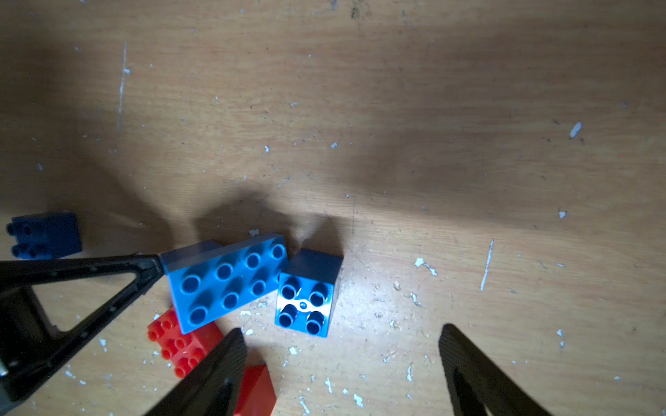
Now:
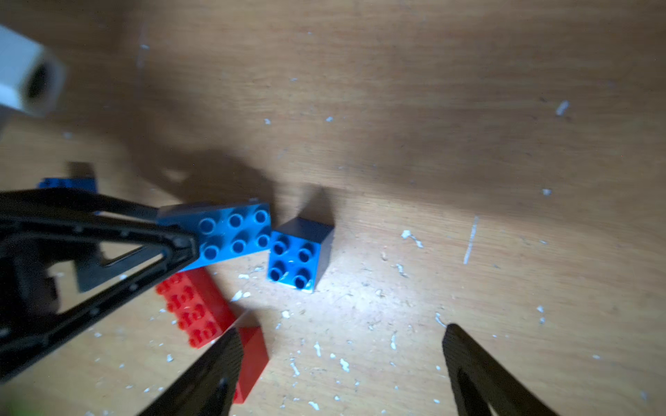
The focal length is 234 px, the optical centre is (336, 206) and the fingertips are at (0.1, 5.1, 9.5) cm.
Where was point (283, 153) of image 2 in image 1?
[285, 182]
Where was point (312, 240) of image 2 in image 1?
[322, 279]
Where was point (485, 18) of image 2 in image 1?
[494, 39]
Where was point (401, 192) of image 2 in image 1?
[412, 219]
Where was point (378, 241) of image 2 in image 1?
[390, 271]
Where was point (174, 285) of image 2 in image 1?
[169, 330]
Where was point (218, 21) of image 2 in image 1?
[209, 43]
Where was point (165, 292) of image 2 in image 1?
[159, 337]
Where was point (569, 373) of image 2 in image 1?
[591, 396]
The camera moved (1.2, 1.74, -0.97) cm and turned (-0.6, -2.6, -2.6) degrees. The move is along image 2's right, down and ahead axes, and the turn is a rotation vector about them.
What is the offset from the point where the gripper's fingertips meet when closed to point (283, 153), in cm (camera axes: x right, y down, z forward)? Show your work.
In image 1: (285, 182)
Lens distortion: small, but non-square pixels can throw off triangulation
Depth by eye ≈ 17.1 cm
Right of the camera ≈ -3.9 cm
Down from the camera ≈ -3.6 cm
From the fingertips = (right, down, depth) - fingertips = (-3.9, -3.6, 17.1) - (0.1, 5.1, 9.5) = (-4.0, -8.7, 7.6) cm
Would the fingertips close on that exact spot? no
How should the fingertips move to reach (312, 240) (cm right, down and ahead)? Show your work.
In image 1: (322, 279)
Lens distortion: small
Without the rotation = (322, 279) rotated by (0.6, 2.6, 2.6) degrees = (329, 276)
Shift in y = 276 - 240 = 36 px
Pixels from centre = 276 - 206 = 70 px
Depth = (focal length · move down - pixels from centre · move ahead) / shift = (234 · 1.74 - 70 · (-0.97)) / 36 = (407.16 - (-67.9)) / 36 = 475.06 / 36 = 13.2 cm
Right of the camera = (x - centre x) · depth / focal length = (312 - 336) · 13.2 / 234 = -1.4 cm
Down from the camera = (y - centre y) · depth / focal length = (240 - 206) · 13.2 / 234 = 1.9 cm
From the fingertips = (right, down, depth) - fingertips = (-1.4, 1.9, 13.2) - (0.1, 5.1, 9.5) = (-1.5, -3.2, 3.7) cm
Would the fingertips close on that exact spot? no
